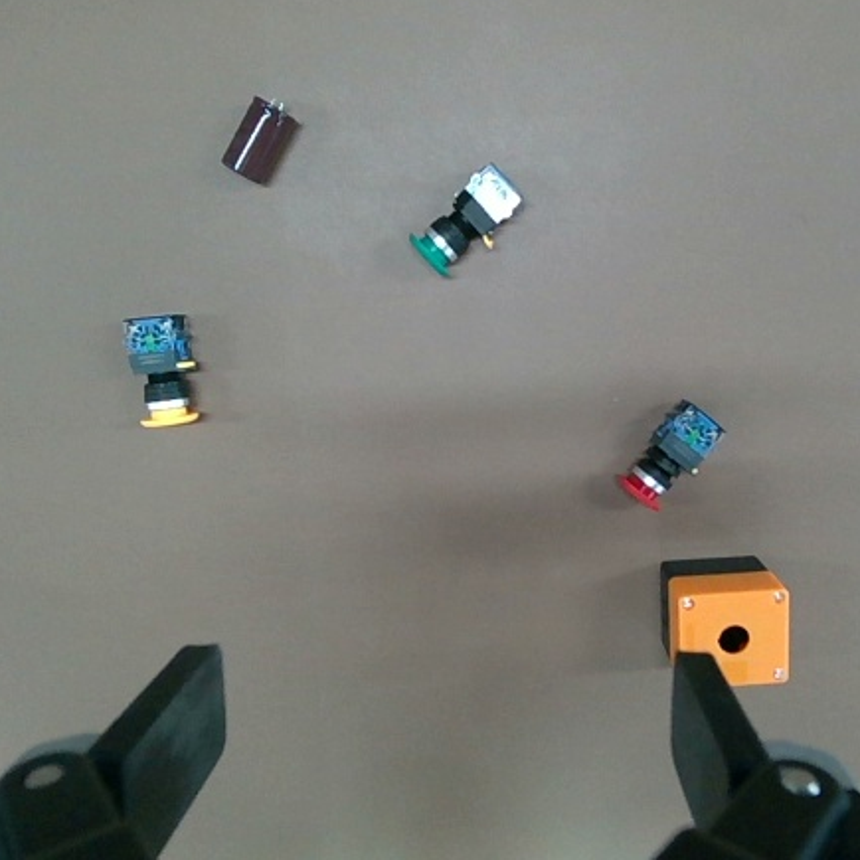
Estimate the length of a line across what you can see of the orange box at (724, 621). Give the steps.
Physical size ≈ 8.6 cm
Edge pixels: (663, 621), (787, 621)
Size in pixels = 787 − 663 = 124 px
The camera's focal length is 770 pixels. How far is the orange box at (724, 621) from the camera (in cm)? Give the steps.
Distance from the camera = focal length × physical size ÷ size in pixels = 770 × 8.6 ÷ 124 = 53.4 cm
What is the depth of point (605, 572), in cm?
59.0
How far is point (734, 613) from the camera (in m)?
0.53
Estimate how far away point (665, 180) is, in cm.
54.1
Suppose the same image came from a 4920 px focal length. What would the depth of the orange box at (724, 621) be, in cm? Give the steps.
Distance from the camera = focal length × physical size ÷ size in pixels = 4920 × 8.6 ÷ 124 = 341.2 cm
